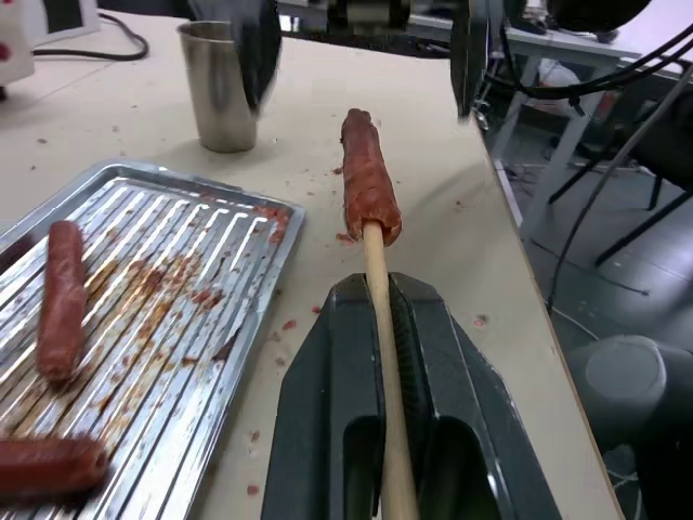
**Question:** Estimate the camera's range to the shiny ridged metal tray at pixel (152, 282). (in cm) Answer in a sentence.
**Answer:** The shiny ridged metal tray at pixel (152, 282) is at a depth of 22.1 cm.

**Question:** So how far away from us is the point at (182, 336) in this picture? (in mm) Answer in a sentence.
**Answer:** The camera is separated from the point at (182, 336) by 197 mm.

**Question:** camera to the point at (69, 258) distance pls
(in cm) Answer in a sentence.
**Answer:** The z-distance from the camera to the point at (69, 258) is 21.0 cm.

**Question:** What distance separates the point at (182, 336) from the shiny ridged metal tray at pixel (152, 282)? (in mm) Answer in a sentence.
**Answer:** A straight line from the point at (182, 336) to the shiny ridged metal tray at pixel (152, 282) would be 42 mm long.

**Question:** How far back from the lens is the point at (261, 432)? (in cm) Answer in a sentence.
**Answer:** The point at (261, 432) appears at a camera distance of 16.5 cm.

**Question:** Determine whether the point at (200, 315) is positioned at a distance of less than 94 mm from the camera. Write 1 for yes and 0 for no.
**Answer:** 0

